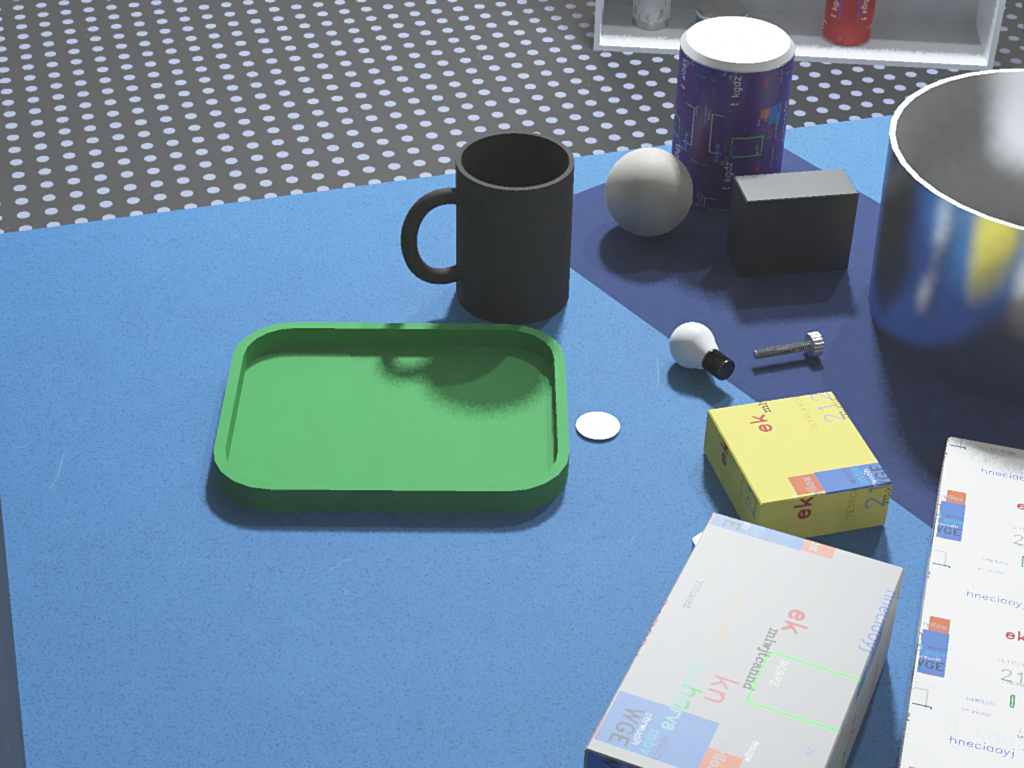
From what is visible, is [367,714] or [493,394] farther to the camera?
[493,394]

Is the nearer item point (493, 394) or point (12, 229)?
point (493, 394)

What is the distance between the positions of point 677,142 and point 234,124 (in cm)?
162.8

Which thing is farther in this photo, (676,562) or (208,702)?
(676,562)

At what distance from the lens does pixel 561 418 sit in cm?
97.8

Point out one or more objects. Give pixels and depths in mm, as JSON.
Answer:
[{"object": "box", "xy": [797, 466], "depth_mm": 925}, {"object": "bolt", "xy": [808, 345], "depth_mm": 1047}]

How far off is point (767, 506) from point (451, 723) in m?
0.20

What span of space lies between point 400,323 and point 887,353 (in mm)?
290

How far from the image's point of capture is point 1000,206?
115.7cm

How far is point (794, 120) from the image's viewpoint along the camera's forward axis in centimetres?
273.3

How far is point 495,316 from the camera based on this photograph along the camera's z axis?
1.07 meters

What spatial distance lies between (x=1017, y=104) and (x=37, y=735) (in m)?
0.70

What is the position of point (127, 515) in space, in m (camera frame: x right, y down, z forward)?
(-0.201, 0.069, 0.931)

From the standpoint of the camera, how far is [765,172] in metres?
1.17

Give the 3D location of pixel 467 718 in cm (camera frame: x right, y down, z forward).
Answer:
(-2.1, 15.5, 82.2)

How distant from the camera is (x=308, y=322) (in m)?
1.05

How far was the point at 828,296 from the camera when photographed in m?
1.10

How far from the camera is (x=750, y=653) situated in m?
0.78
